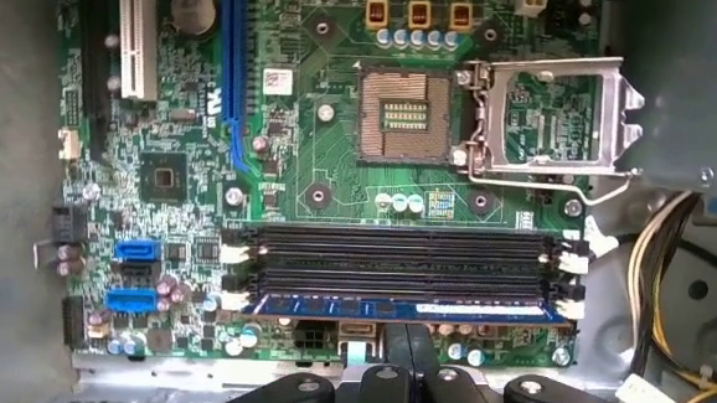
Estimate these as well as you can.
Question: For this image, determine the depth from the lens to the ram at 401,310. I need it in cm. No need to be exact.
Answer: approx. 21 centimeters

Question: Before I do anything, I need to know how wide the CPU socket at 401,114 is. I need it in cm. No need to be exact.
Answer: approx. 4 centimeters

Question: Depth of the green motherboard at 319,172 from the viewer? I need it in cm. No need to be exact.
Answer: approx. 23 centimeters

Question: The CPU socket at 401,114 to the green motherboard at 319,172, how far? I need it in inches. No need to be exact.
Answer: approx. 2 inches

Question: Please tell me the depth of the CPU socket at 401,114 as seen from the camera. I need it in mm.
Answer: approx. 222 millimeters

